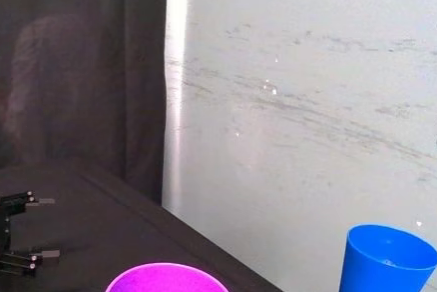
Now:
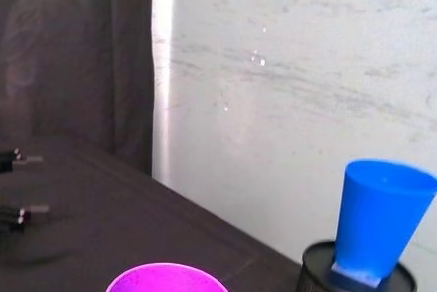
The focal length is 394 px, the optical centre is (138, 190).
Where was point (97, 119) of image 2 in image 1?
[109, 141]
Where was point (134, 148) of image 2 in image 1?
[145, 169]
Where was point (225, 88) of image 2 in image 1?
[237, 114]
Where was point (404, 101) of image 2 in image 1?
[414, 141]
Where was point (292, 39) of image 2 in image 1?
[304, 71]
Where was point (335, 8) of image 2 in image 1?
[347, 44]
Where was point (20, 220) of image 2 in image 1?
[32, 266]
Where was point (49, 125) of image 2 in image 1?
[62, 147]
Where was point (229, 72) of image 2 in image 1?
[241, 98]
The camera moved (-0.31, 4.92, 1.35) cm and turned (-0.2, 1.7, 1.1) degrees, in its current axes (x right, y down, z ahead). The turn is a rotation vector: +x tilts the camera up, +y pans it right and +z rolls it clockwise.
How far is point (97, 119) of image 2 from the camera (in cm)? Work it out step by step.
Same point in image 1: (109, 141)
Lens distortion: small
Without the rotation = (109, 141) rotated by (0.2, -1.7, -1.1) degrees = (96, 140)
Shift in y = 140 - 119 = 21 px
Pixels from centre = 140 - 190 = -50 px
Depth = (focal length * move down - pixels from centre * move ahead) / shift = (394 * 4.92 - (-50) * 1.35) / 21 = (1938.48 - (-67.5)) / 21 = 2005.98 / 21 = 95.5 cm
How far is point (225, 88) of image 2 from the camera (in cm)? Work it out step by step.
Same point in image 1: (237, 114)
Lens distortion: small
Without the rotation = (237, 114) rotated by (0.2, -1.7, -1.1) degrees = (223, 111)
Shift in y = 111 - 88 = 23 px
Pixels from centre = 111 - 190 = -79 px
Depth = (focal length * move down - pixels from centre * move ahead) / shift = (394 * 4.92 - (-79) * 1.35) / 23 = (1938.48 - (-106.65)) / 23 = 2045.13 / 23 = 88.9 cm
